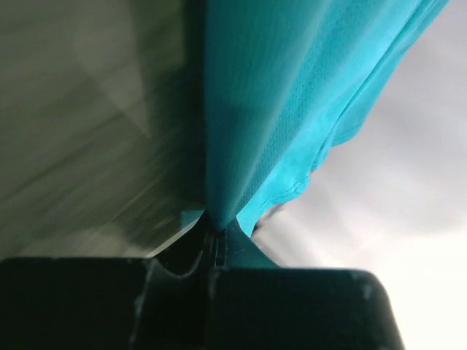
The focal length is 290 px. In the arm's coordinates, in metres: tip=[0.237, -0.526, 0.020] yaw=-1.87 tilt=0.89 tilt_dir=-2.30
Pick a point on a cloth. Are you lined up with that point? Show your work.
Cloth: pixel (314, 87)
Going straight down, the gripper lands at: (221, 210)
Error right in the image ≈ 0.061 m
Error up in the image ≈ 0.042 m
Image right, in the arm's axes = (cos(yaw), sin(yaw)) = (cos(-1.87), sin(-1.87)) = (-0.295, -0.956)
Image up, in the arm's axes = (-sin(yaw), cos(yaw)) = (0.956, -0.295)
Move = error right · image right + error up · image up = 0.061 · (-0.295, -0.956) + 0.042 · (0.956, -0.295) = (0.022, -0.071) m
Target = tip + move = (0.237, -0.526) + (0.022, -0.071) = (0.259, -0.597) m
Length of the move = √(0.022² + (-0.071)²) = 0.074 m
Lined up (within 0.02 m)? 0.074 ≥ 0.02, so no
